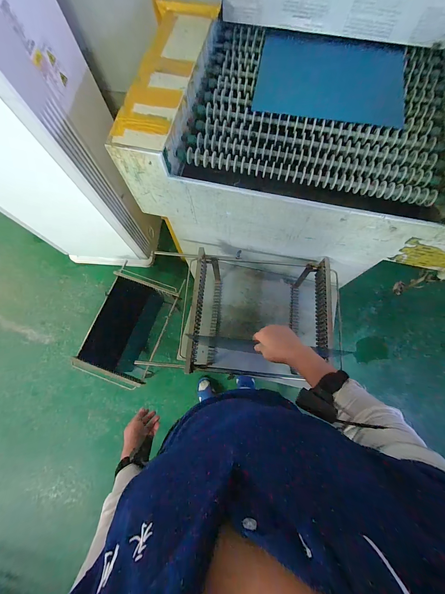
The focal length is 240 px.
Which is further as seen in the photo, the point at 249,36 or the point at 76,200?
the point at 76,200

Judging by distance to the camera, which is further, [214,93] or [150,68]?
[214,93]

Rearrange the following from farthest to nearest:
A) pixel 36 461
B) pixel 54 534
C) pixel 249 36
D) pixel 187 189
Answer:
pixel 36 461 → pixel 54 534 → pixel 249 36 → pixel 187 189

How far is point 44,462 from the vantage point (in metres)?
1.39

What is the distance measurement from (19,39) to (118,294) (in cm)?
103.8

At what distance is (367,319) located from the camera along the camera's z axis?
141.5 cm

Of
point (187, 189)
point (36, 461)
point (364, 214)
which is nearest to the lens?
point (364, 214)

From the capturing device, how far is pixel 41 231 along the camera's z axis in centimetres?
141.3

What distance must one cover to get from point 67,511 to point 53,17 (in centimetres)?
208.8

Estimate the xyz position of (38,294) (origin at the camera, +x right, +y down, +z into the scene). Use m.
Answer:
(-1.261, -0.017, 1.646)

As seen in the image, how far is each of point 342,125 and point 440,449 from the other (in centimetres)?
166.9

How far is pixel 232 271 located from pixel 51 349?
4.350ft

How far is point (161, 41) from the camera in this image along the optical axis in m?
0.68

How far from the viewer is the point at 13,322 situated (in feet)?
5.35

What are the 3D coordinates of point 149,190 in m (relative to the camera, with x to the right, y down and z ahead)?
(-0.217, -0.316, 0.712)

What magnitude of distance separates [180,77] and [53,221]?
1.20 m

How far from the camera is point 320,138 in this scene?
0.67 m

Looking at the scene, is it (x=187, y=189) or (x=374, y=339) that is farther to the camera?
(x=374, y=339)

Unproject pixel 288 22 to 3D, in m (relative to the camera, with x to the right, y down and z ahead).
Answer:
(0.203, -0.846, 0.741)

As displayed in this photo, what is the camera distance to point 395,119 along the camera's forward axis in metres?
0.69

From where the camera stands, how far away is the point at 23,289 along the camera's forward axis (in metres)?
1.66

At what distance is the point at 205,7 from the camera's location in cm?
71.2

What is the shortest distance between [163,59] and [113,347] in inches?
50.16
